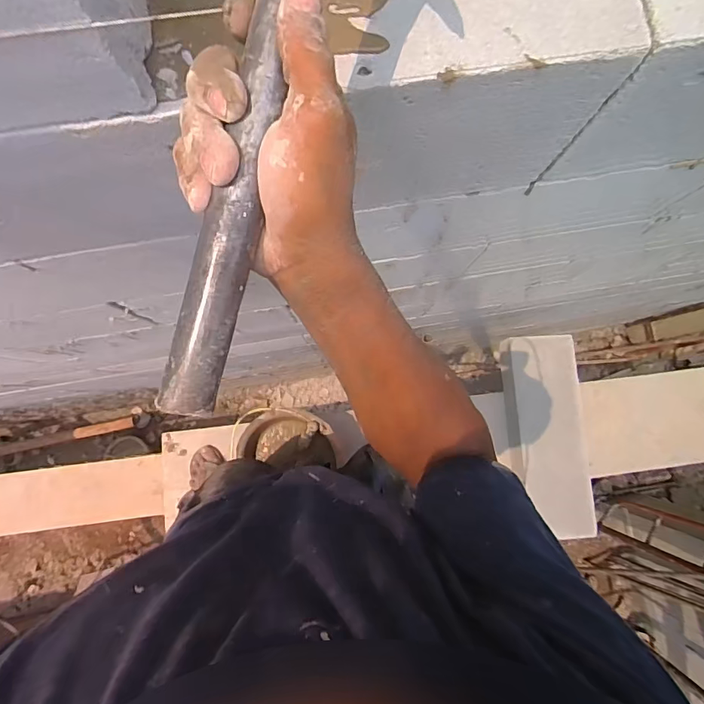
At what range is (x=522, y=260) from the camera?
91.4 cm

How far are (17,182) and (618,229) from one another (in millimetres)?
812

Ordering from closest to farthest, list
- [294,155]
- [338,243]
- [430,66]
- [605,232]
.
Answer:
[294,155]
[338,243]
[430,66]
[605,232]

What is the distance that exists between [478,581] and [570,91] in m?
0.344

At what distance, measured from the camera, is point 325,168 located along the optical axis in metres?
0.183

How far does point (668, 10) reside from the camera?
30.9 cm

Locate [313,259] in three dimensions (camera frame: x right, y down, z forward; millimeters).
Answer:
(-18, -43, 209)

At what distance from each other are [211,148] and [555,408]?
4.271 ft

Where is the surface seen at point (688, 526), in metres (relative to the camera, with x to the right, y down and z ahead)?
(1.420, 0.736, 1.906)

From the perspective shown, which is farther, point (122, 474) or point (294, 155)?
point (122, 474)

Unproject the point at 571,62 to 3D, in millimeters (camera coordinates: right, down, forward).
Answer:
(148, -196, 305)

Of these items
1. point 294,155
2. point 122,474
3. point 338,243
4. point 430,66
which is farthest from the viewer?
point 122,474

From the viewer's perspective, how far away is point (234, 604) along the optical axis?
8.80 inches

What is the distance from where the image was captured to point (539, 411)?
1252 millimetres

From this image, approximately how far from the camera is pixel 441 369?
301 mm

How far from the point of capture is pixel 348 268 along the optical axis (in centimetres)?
21.7

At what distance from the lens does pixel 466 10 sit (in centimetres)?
30.4

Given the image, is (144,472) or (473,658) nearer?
(473,658)

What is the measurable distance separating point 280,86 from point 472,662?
0.257 metres

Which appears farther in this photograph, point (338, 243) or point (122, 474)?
point (122, 474)

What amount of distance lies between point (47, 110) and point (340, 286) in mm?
216

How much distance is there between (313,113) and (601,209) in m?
0.735

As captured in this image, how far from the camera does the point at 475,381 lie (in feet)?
8.273
